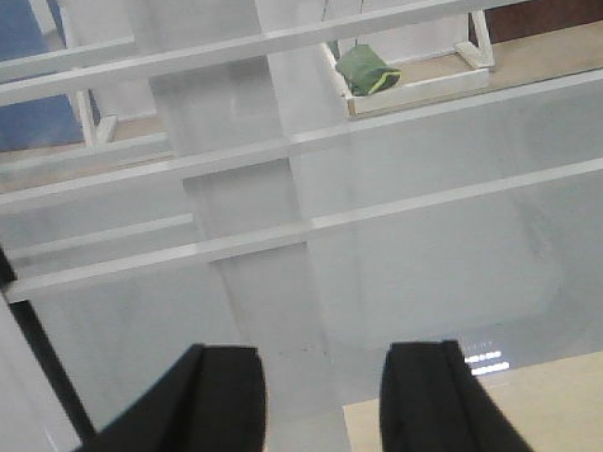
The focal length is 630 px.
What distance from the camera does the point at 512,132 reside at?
1.324ft

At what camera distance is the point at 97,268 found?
44.1cm

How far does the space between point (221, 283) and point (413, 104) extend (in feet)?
0.598

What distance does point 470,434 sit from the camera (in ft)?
0.283

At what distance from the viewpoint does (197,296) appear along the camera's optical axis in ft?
1.488

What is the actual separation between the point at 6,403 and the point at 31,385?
0.029 m

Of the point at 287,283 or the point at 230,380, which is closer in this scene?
the point at 230,380

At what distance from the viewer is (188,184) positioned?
423mm

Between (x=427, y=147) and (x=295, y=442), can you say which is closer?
(x=427, y=147)

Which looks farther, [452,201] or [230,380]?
[452,201]

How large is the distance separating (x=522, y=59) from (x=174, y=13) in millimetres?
208

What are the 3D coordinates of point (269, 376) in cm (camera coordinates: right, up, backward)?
(-2.4, -11.8, -49.4)

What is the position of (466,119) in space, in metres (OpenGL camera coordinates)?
(0.104, 0.067, -0.394)

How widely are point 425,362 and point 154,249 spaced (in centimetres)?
35.2

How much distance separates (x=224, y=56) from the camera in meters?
0.377

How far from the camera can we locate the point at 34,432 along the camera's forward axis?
1.745 ft

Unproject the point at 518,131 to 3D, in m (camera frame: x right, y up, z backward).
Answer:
(0.141, 0.061, -0.403)

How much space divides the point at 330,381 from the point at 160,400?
43.4 cm

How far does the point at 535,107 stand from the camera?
395mm

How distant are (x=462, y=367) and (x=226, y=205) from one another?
331mm

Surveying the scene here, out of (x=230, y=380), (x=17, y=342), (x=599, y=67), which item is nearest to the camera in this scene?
(x=230, y=380)

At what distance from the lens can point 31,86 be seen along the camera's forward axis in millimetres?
430

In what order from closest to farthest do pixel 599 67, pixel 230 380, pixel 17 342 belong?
pixel 230 380
pixel 599 67
pixel 17 342
